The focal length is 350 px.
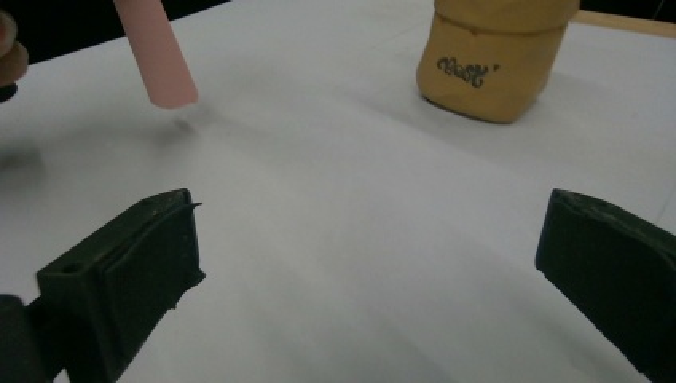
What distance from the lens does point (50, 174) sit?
22.4 cm

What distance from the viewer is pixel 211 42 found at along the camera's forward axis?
0.37 metres

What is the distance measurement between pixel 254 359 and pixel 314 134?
145 mm

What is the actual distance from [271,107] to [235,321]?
16.7cm

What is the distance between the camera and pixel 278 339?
13.5cm

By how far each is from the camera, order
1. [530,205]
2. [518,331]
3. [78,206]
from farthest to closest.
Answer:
[78,206] > [530,205] > [518,331]

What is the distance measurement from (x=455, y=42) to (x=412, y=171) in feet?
0.27

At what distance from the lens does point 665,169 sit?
18.2cm

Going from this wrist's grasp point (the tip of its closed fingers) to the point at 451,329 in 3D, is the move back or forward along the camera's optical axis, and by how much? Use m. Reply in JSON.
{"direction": "forward", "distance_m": 0.020}

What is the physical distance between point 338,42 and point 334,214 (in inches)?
8.88

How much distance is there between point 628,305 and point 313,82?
257 millimetres

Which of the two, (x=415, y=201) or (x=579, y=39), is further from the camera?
(x=579, y=39)

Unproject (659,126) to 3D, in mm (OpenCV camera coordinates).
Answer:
(194, -39, 208)

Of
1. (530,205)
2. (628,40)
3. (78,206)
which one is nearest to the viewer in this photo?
(530,205)

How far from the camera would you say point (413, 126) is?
22.9 cm

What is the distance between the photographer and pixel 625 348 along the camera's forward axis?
69 millimetres

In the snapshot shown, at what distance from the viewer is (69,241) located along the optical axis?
181 mm

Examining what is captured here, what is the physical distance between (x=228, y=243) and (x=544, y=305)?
5.58 inches

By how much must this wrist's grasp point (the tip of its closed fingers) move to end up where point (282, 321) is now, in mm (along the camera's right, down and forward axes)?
(-31, 46, 28)

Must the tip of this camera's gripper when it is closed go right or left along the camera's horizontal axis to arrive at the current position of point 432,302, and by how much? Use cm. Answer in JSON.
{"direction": "right", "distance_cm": 3.0}

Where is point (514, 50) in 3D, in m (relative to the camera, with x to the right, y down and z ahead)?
(0.097, -0.077, 0.189)

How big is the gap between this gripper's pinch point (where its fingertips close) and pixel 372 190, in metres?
0.08

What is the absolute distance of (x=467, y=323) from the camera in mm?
134

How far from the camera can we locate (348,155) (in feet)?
0.70

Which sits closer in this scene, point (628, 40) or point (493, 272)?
point (493, 272)

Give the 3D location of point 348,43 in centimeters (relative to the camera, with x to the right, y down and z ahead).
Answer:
(1.1, -14.3, 33.7)

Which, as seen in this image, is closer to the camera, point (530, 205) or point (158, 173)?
point (530, 205)
